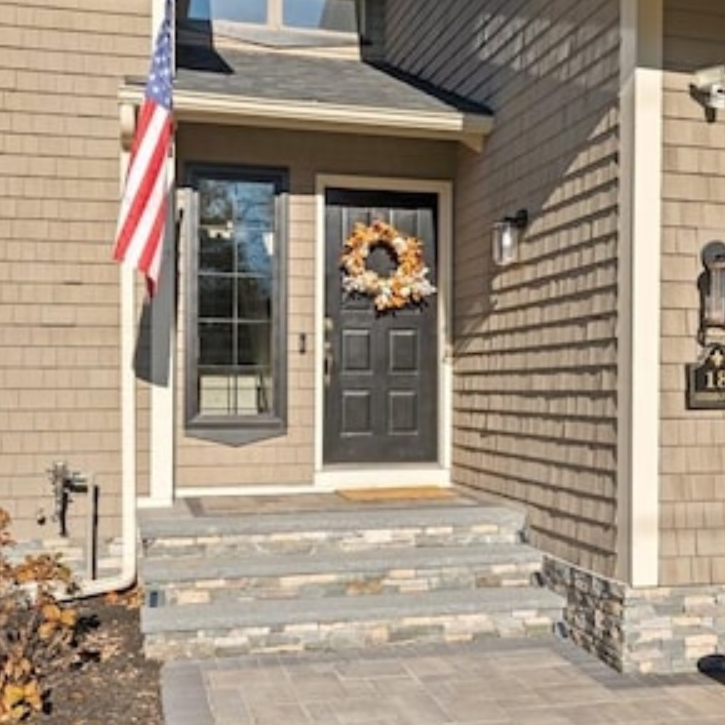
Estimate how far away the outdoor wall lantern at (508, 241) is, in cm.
613.3
